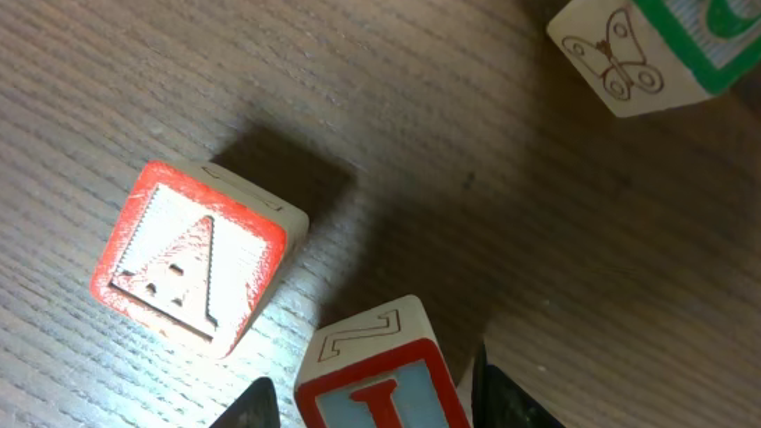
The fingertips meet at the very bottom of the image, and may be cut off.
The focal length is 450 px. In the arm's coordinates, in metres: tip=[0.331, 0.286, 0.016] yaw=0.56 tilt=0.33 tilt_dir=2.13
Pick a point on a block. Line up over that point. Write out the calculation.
Block: at (381, 410)
Spot straight below the gripper: (365, 413)
Gap right in the image ≈ 0.004 m
Gap up in the image ≈ 0.004 m
Image right, in the arm's axes = (cos(yaw), sin(yaw)) = (cos(0.56), sin(0.56)) = (0.847, 0.531)
Image up, in the arm's axes = (-sin(yaw), cos(yaw)) = (-0.531, 0.847)
Move = gap right · image right + gap up · image up = 0.004 · (0.847, 0.531) + 0.004 · (-0.531, 0.847) = (0.001, 0.006) m
New position = tip + move = (0.331, 0.286) + (0.001, 0.006) = (0.332, 0.292) m
Length of the move = √(0.001² + 0.006²) = 0.006 m
Lined up before the move (within 0.02 m)? 0.006 < 0.02, so yes
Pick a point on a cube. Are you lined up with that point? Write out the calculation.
Cube: at (659, 52)
Spot straight below the gripper: (365, 413)
Gap right in the image ≈ 0.052 m
Gap up in the image ≈ 0.071 m
Image right, in the arm's axes = (cos(yaw), sin(yaw)) = (cos(0.56), sin(0.56)) = (0.847, 0.531)
Image up, in the arm's axes = (-sin(yaw), cos(yaw)) = (-0.531, 0.847)
Move = gap right · image right + gap up · image up = 0.052 · (0.847, 0.531) + 0.071 · (-0.531, 0.847) = (0.006, 0.088) m
New position = tip + move = (0.331, 0.286) + (0.006, 0.088) = (0.337, 0.374) m
Length of the move = √(0.006² + 0.088²) = 0.088 m
Lined up (within 0.02 m)? 0.088 ≥ 0.02, so no
